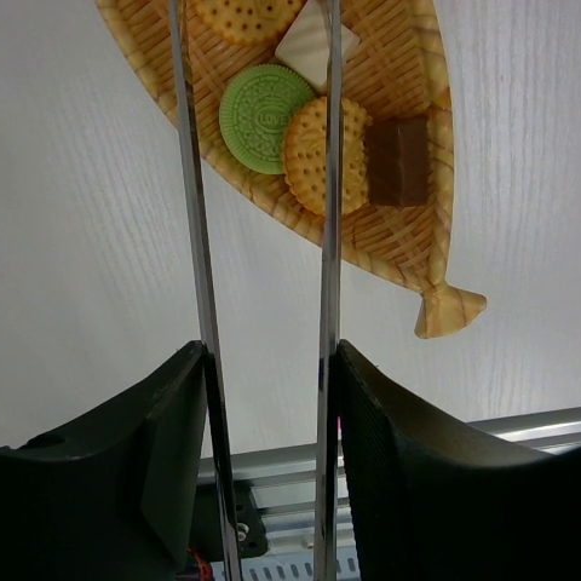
- gripper approach distance the yellow biscuit at (239, 21) (meters): 0.12
